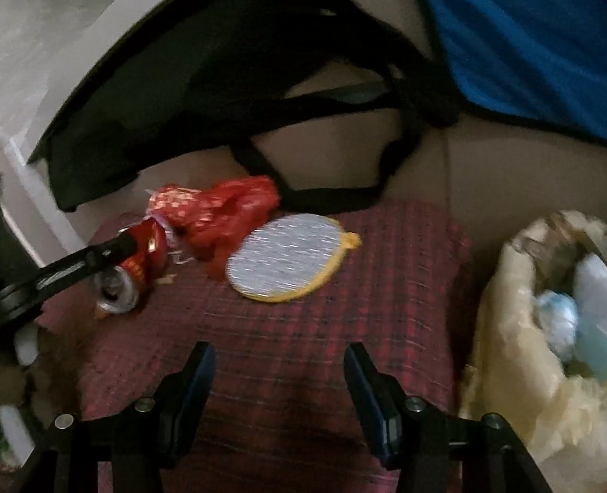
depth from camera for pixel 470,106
18.8 centimetres
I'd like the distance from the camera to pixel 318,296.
21.7 centimetres
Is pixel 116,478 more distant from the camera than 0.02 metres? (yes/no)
yes
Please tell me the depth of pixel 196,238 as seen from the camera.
26.2 centimetres
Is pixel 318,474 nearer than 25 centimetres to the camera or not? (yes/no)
yes
